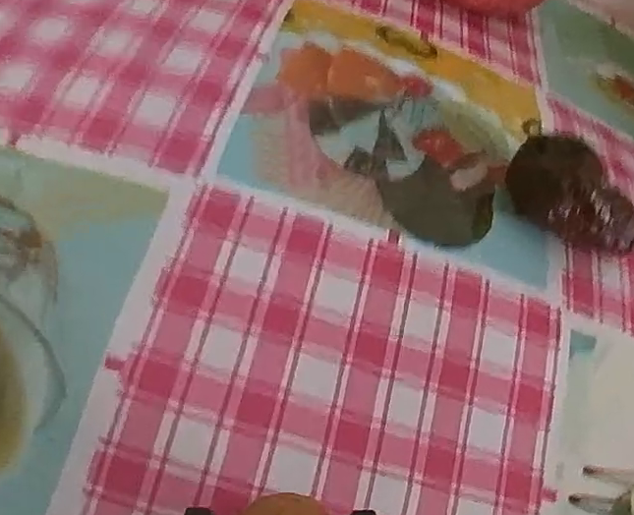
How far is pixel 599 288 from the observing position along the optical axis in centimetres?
20.1

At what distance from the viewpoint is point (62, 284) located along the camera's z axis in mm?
153

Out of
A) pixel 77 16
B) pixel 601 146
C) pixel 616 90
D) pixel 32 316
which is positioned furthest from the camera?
pixel 616 90

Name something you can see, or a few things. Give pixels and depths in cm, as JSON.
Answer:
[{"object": "tablecloth", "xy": [342, 363], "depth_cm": 16.2}, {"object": "loose dark date", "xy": [573, 200], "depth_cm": 18.4}]

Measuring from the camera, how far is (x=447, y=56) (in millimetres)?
252

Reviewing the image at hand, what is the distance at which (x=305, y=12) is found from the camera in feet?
0.791

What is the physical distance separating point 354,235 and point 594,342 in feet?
0.292

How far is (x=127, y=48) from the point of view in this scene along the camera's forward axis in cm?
20.3

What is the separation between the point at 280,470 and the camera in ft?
0.468

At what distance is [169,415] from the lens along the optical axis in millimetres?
142

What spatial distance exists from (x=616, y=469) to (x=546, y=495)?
0.104ft

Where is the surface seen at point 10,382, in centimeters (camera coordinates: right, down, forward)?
(-7.7, 2.9, 13.5)

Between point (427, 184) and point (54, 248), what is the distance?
0.120 metres

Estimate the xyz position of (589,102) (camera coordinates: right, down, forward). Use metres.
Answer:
(0.135, -0.081, 0.275)

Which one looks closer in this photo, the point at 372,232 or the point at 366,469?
the point at 366,469

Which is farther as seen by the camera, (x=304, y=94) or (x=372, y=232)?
(x=304, y=94)

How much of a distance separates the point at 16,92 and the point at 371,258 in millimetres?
130

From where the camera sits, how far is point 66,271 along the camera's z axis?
15.5 cm
